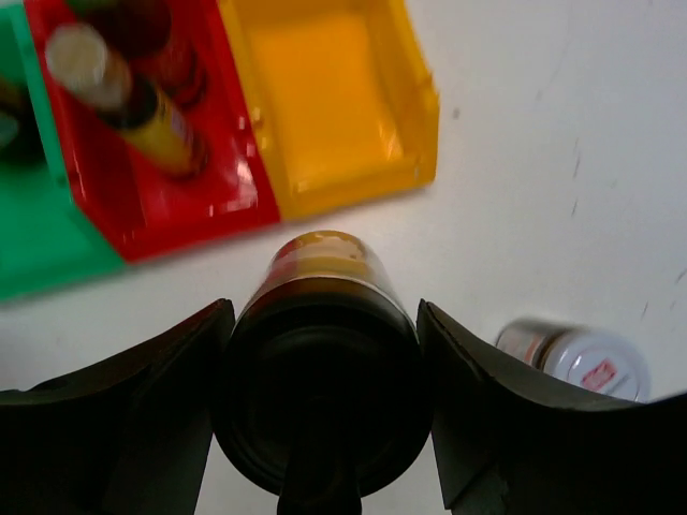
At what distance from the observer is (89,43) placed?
19.2 cm

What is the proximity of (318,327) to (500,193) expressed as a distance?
295mm

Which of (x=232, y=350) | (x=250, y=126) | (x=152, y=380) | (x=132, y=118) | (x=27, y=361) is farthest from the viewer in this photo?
(x=27, y=361)

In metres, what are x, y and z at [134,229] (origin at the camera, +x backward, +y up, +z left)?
(-0.315, 0.026, 0.157)

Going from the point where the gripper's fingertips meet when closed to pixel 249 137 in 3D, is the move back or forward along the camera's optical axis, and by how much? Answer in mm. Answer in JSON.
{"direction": "forward", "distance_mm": 119}

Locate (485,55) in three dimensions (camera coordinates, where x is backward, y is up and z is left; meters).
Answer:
(-0.355, 0.178, -0.121)

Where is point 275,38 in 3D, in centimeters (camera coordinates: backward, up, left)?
(-34.8, 18.8, 5.7)

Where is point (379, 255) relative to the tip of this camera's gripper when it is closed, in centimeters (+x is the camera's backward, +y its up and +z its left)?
(-19.6, 2.3, -3.6)

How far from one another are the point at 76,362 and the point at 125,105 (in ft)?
0.73

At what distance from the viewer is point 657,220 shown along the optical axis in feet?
1.16

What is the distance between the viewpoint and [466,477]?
0.09m

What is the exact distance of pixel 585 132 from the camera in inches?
13.95

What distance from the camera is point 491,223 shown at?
1.147 ft

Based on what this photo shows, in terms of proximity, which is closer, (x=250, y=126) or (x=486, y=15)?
(x=250, y=126)

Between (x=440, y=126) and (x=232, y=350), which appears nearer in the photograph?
(x=232, y=350)

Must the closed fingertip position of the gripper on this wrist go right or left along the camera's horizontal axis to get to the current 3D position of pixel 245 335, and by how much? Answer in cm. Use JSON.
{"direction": "left", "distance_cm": 1.7}

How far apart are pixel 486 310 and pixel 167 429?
0.987 ft

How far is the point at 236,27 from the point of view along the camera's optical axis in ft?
0.88

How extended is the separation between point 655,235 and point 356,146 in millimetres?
263

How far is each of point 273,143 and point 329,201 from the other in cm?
6.2

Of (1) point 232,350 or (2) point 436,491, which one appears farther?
(2) point 436,491

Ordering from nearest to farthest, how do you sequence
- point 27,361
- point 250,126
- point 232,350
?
point 232,350, point 250,126, point 27,361

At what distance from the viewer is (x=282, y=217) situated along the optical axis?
1.019 ft

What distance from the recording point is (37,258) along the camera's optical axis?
0.977 feet

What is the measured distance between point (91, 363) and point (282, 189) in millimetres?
215

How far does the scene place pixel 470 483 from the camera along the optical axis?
88 millimetres

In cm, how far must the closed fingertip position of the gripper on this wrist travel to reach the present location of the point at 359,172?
17.4
